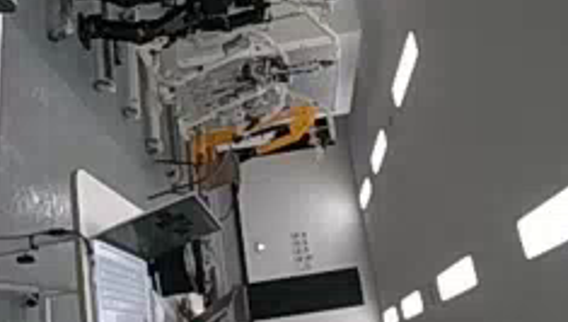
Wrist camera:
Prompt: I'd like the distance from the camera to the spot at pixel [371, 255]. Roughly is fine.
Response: Looks like 27 feet.

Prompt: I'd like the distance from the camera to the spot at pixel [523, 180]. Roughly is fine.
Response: Looks like 12 feet.

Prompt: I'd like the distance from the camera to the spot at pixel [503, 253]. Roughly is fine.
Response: Looks like 13 feet.

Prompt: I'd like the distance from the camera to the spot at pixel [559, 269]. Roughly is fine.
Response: Looks like 10 feet.

